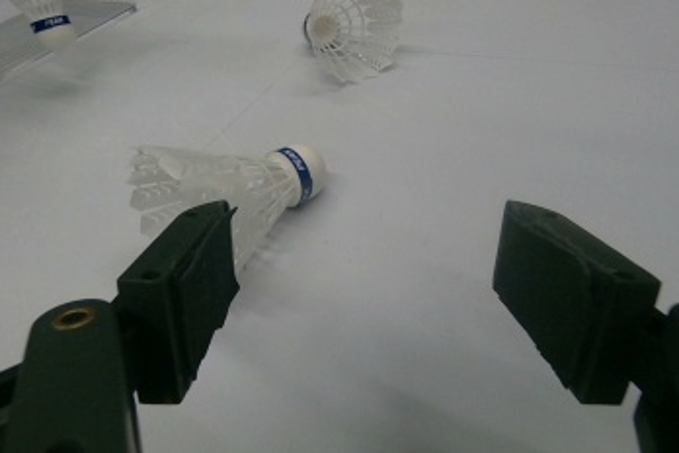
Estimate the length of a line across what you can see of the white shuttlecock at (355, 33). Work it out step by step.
Actual size: about 6.4 cm
Edge pixels: (305, 33), (399, 33)
Size in pixels = 399 - 305 = 94 px
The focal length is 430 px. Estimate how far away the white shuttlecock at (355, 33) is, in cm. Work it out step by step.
Distance = focal length * actual size / size in pixels = 430 * 6.4 / 94 = 29.3 cm
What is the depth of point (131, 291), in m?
0.066
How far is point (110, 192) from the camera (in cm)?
22.4
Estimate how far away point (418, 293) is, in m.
0.154
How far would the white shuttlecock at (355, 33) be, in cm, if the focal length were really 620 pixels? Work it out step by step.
Distance = focal length * actual size / size in pixels = 620 * 6.4 / 94 = 42.2 cm
